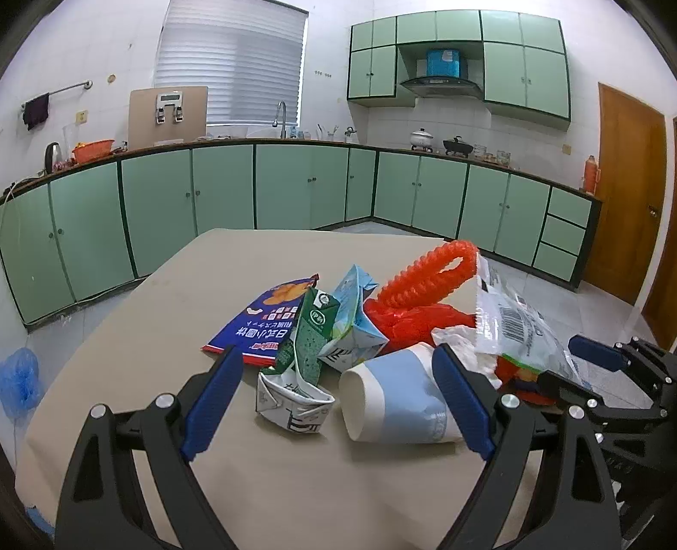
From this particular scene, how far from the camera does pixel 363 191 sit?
8.084 feet

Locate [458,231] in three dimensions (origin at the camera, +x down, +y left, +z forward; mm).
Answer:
(-379, -1042, 2118)

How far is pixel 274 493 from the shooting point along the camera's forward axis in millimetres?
118

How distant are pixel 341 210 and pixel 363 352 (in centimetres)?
221.2

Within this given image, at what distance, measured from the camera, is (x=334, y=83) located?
2.332 metres

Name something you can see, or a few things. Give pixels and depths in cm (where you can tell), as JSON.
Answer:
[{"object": "blue snack bag", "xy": [268, 319], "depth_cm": 24.3}, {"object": "red net bag", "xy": [427, 276]}, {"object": "crushed green-and-white carton", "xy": [294, 401], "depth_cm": 15.0}, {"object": "beige table", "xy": [165, 298], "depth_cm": 29.8}, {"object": "white-and-blue paper cup", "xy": [397, 401], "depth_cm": 14.3}, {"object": "wooden door", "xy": [629, 190]}]

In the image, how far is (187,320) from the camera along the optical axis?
262 millimetres

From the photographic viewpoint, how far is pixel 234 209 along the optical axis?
158.3 centimetres

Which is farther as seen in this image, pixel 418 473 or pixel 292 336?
pixel 292 336

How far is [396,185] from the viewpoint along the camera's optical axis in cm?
239.8

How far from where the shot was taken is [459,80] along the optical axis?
1.683 m

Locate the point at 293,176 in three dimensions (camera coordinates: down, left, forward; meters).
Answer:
(-0.712, 0.327, 1.809)

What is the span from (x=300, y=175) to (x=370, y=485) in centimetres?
194.6

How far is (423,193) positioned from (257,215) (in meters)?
1.455

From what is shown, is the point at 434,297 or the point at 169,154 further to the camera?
the point at 169,154

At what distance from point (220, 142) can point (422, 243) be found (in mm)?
1393

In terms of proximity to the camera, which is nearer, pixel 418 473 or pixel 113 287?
pixel 418 473

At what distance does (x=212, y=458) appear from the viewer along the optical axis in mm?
132
